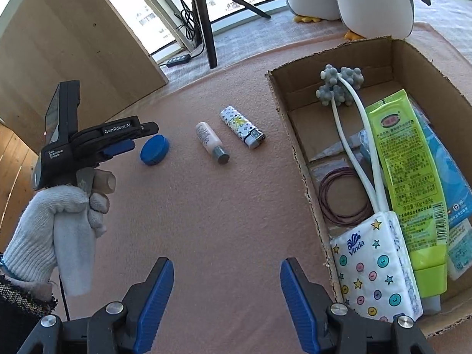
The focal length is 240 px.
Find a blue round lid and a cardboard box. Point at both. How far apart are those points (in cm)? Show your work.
Blue round lid: at (155, 149), depth ~ 33.8 cm
Cardboard box: at (392, 65), depth ~ 19.5 cm
Difference across the image ~ 31.3 cm
Depth difference = 33.8 - 19.5 = 14.3 cm
Distance = sqrt(difference across the image**2 + depth difference**2) = sqrt(31.3**2 + 14.3**2) = 34.4 cm
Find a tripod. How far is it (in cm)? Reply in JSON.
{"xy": [202, 5], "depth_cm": 31.5}
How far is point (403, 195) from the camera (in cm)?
13.3
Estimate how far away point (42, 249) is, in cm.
19.1
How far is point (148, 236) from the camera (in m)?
0.290
